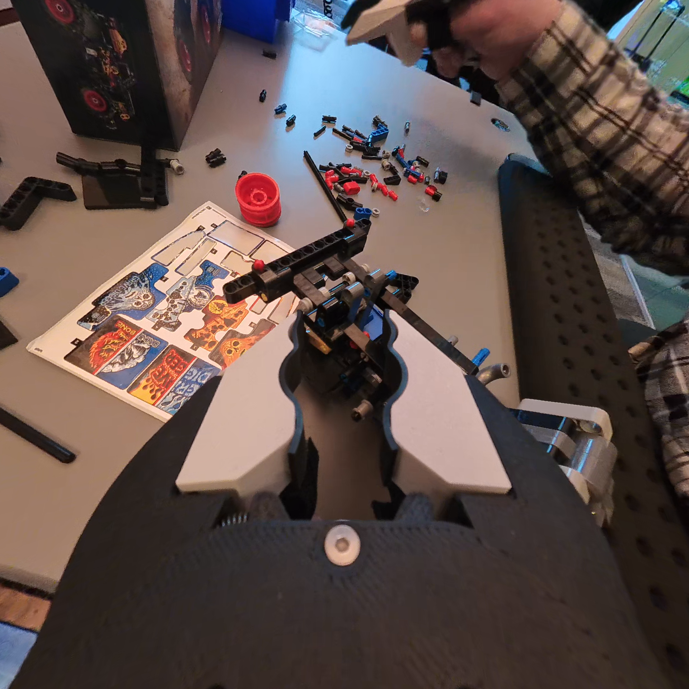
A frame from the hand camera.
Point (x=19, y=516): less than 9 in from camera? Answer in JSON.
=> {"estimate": true}
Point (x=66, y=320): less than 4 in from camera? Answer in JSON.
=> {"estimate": false}
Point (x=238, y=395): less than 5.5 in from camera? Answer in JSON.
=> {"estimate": true}
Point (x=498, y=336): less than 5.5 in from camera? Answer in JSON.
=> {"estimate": false}
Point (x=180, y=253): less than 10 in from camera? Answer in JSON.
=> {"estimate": true}
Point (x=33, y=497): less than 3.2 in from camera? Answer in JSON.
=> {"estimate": false}
